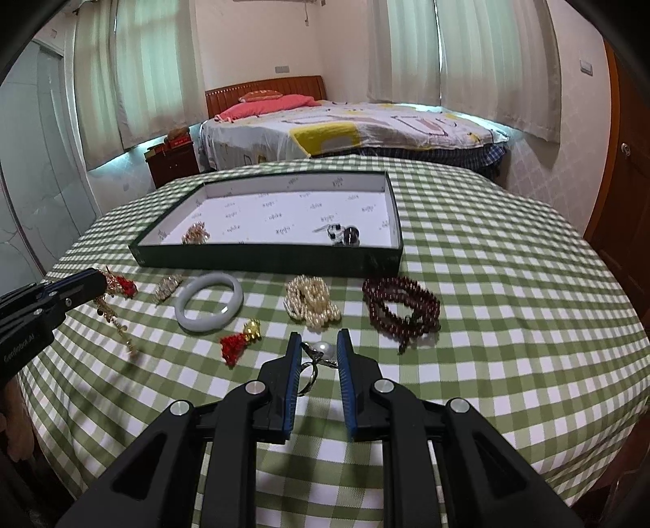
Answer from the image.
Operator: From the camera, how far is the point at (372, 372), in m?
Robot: 0.084 metres
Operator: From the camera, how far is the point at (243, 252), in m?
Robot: 0.228 metres
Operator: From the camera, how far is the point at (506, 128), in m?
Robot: 1.005 metres
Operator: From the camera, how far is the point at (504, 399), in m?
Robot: 0.121 metres
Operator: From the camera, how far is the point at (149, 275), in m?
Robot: 0.263 metres
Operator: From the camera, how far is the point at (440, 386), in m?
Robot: 0.140 metres
